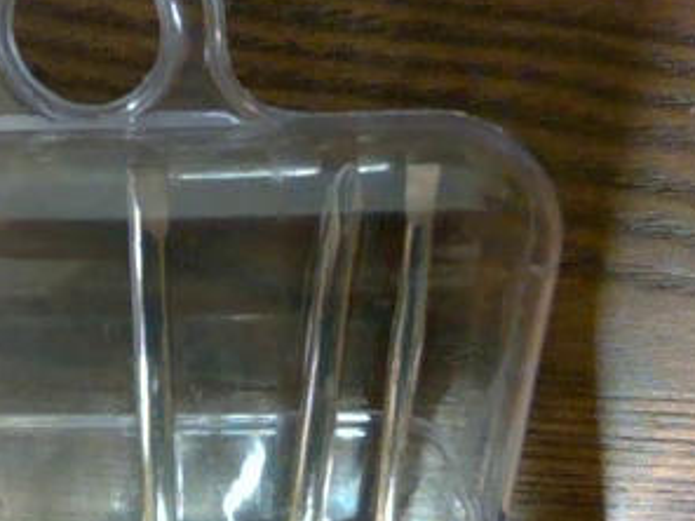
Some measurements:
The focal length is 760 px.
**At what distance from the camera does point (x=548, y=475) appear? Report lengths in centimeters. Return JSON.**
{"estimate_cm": 9.4}

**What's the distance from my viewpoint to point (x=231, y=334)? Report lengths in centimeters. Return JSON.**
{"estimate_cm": 7.6}

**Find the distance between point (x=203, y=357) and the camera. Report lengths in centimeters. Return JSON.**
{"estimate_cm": 7.6}

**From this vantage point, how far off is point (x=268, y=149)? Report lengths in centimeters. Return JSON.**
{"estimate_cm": 7.1}

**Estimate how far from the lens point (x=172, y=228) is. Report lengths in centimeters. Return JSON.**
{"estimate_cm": 7.1}

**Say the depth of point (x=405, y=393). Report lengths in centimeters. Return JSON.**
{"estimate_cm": 8.2}

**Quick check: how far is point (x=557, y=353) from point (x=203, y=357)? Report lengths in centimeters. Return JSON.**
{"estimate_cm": 3.9}

